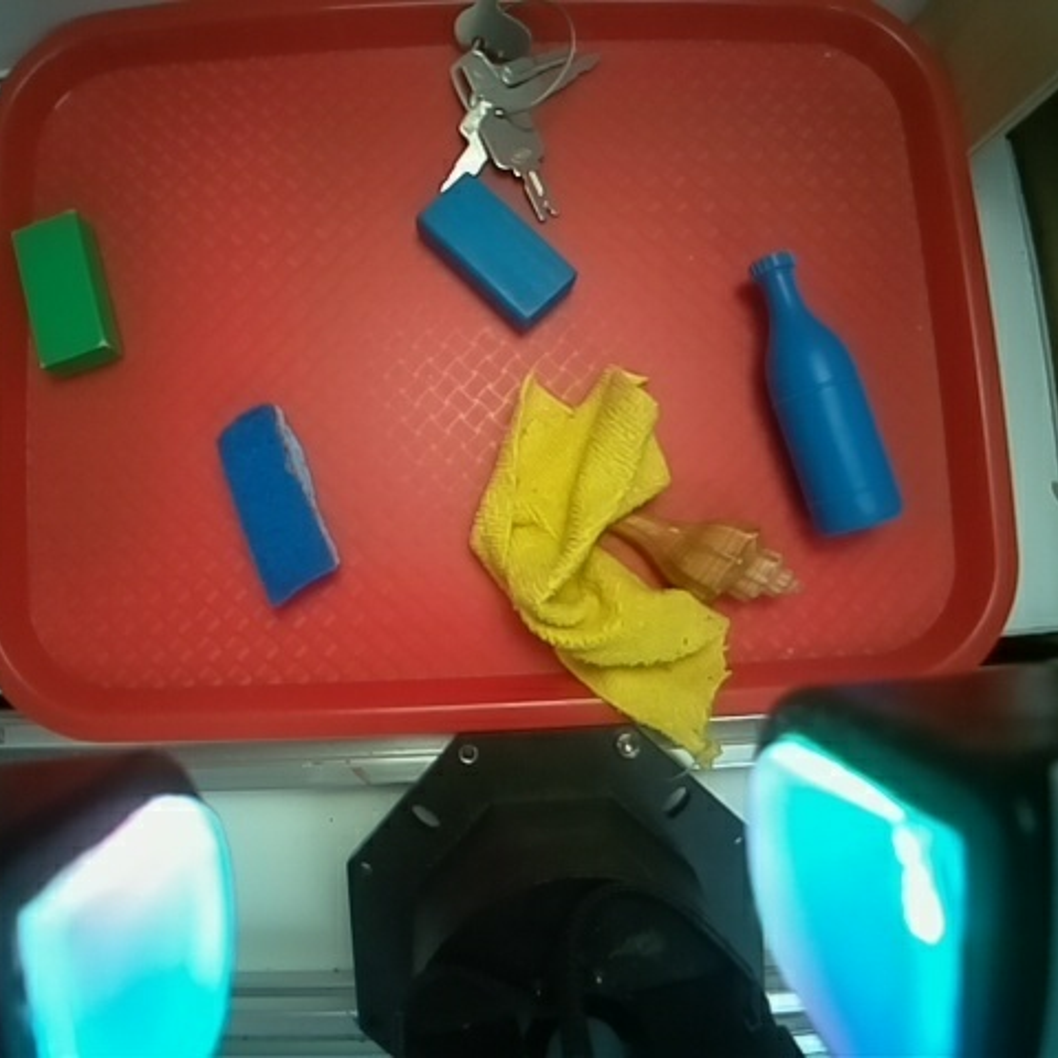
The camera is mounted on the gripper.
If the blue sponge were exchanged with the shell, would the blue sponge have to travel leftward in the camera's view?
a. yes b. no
b

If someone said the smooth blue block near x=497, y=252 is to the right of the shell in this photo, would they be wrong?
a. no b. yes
b

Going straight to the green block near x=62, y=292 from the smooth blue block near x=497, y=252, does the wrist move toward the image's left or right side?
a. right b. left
b

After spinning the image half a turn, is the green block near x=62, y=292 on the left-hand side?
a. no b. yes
a

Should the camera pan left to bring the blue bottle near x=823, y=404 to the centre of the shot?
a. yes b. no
b

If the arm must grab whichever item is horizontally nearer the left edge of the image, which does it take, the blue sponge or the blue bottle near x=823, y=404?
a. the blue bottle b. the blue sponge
b

